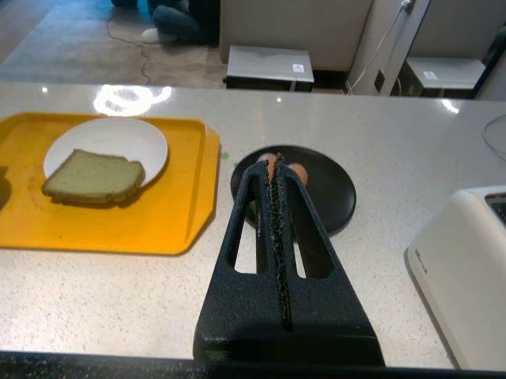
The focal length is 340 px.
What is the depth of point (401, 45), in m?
1.583
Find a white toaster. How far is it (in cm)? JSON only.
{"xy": [489, 254], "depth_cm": 34.1}
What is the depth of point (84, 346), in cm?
40.2
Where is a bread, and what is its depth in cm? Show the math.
Position in the image: (95, 178)
Endpoints: (53, 172), (139, 187)
Size in pixels = √((139 − 53)² + (187 − 172)²) = 87 px
Real size ≈ 14.1 cm
Distance = focal length × real size / size in pixels = 340 × 14.1 / 87 = 55.1 cm
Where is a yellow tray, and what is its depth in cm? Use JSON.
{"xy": [154, 227], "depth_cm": 51.8}
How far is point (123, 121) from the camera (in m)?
0.647
